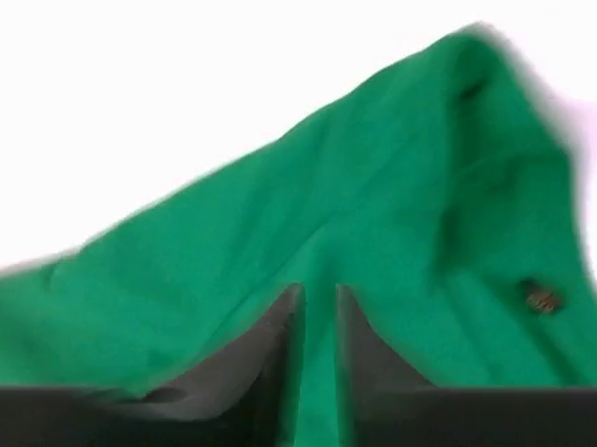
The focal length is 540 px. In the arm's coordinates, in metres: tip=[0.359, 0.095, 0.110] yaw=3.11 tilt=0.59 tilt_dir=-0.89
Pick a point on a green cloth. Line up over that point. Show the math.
Green cloth: at (420, 193)
Going straight down, the gripper lands at: (412, 190)
Offset right in the image ≈ 0.003 m
Offset up in the image ≈ -0.001 m
Image right, in the arm's axes = (cos(yaw), sin(yaw)) = (cos(3.11), sin(3.11)) = (-1.000, 0.032)
Image up, in the arm's axes = (-sin(yaw), cos(yaw)) = (-0.032, -1.000)
Move = offset right * image right + offset up * image up = 0.003 * (-1.000, 0.032) + (-0.001) * (-0.032, -1.000) = (-0.003, 0.001) m
New position = tip + move = (0.359, 0.095) + (-0.003, 0.001) = (0.356, 0.096) m
Distance to move = sqrt((-0.003)^2 + 0.001^2) = 0.003 m
Lined up to begin with (within 0.02 m)? 0.003 < 0.02, so yes
